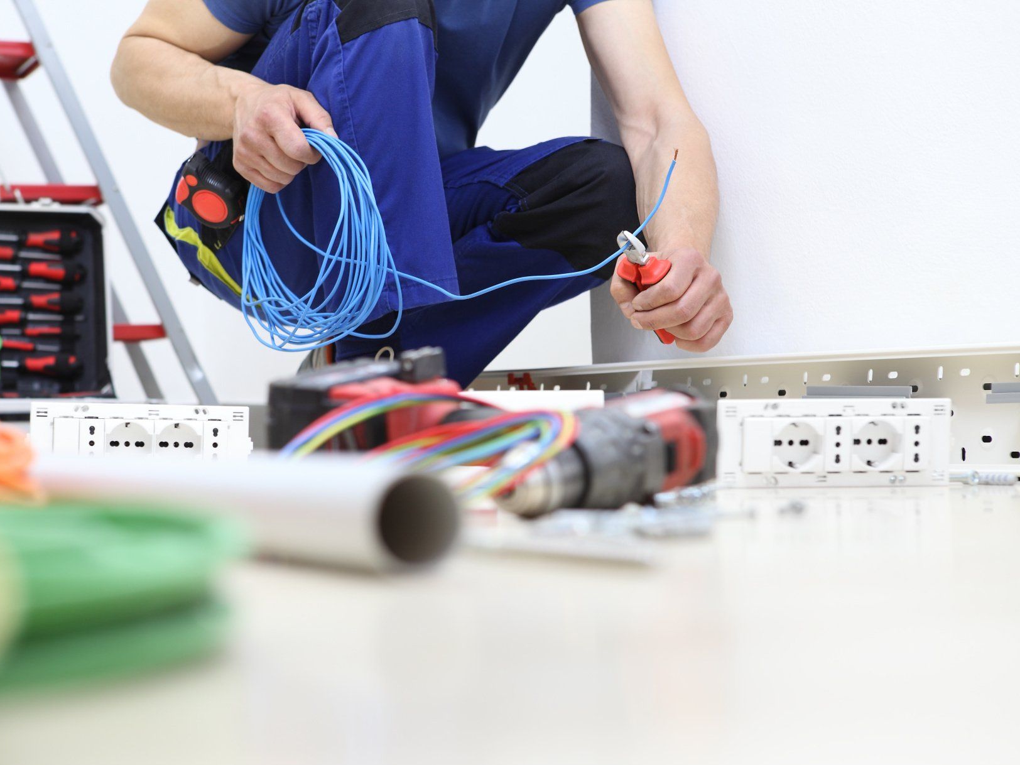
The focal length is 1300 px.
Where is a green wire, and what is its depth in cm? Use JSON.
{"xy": [109, 588], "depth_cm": 59.5}
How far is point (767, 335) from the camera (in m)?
1.456
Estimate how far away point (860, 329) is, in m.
1.348
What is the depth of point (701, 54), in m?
1.577
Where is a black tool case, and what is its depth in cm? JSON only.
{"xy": [80, 292], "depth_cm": 213.6}
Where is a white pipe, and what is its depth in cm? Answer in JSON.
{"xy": [282, 502], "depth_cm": 70.4}
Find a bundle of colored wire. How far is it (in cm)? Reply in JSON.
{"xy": [343, 263], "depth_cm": 134.6}
